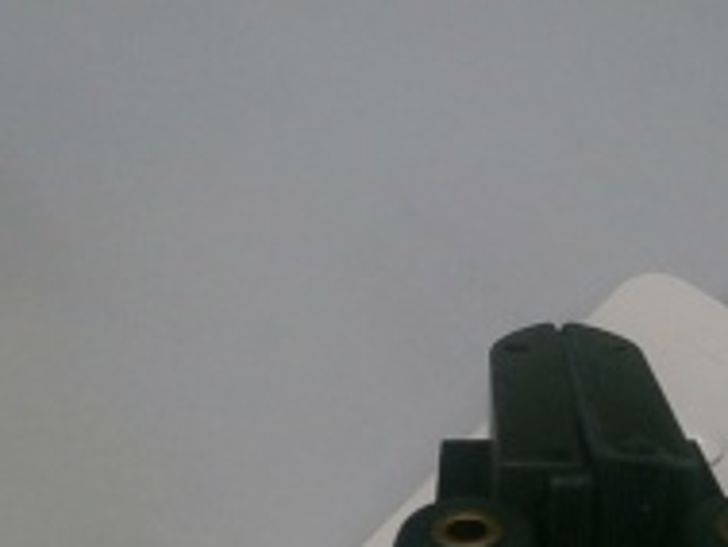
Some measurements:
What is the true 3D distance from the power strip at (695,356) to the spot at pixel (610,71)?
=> Straight line: 17 centimeters.
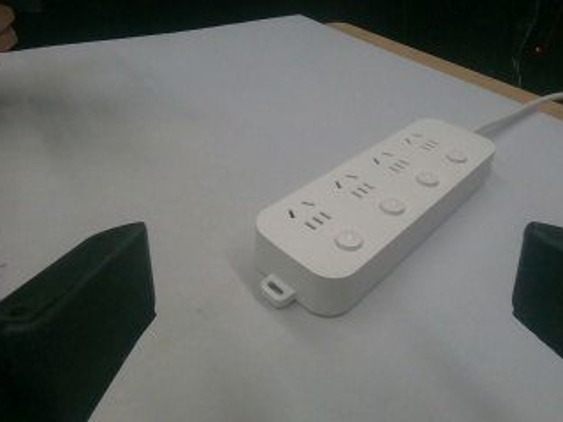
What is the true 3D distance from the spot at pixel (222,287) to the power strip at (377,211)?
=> Straight line: 10 centimeters.
